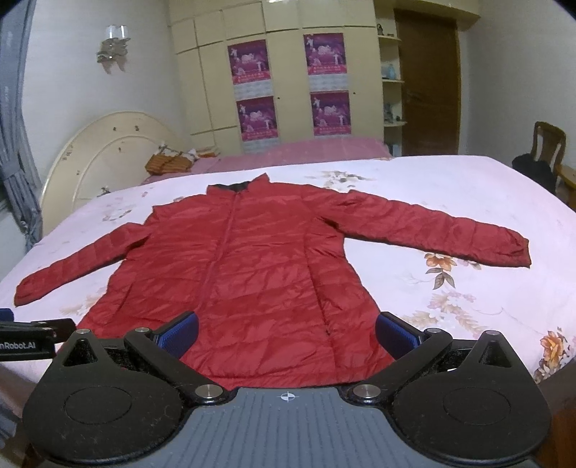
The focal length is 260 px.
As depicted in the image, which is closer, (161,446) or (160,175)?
(161,446)

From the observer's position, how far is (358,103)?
235.1cm

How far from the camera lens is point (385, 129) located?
9.141 feet

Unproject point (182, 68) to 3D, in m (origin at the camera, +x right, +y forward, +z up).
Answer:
(-1.100, 2.192, 1.882)

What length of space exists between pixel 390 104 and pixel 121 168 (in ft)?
9.432

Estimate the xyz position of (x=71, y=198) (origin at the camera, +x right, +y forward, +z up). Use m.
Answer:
(-1.204, 1.115, 0.275)

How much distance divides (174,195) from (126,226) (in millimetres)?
243

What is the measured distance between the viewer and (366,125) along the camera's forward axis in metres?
2.471

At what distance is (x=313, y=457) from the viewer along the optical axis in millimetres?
41

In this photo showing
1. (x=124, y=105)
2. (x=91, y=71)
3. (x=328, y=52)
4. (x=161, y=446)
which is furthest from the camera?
(x=328, y=52)

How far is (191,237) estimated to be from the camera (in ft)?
1.758

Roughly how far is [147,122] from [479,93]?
11.714 ft

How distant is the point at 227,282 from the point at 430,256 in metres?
0.331

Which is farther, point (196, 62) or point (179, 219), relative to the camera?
point (196, 62)

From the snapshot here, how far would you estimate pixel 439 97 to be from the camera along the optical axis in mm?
2543

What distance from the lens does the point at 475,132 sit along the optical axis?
2.559 metres

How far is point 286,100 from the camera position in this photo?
7.828ft

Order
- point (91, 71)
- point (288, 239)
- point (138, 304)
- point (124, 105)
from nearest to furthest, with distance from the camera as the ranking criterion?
point (138, 304), point (288, 239), point (91, 71), point (124, 105)

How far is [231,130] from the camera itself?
2587 mm

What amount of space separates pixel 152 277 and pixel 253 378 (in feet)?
0.923

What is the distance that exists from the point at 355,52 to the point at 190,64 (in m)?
1.676

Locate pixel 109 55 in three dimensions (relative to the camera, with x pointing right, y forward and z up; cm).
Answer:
(-127.7, 121.4, 138.6)

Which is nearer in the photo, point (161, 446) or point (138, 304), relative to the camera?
point (161, 446)
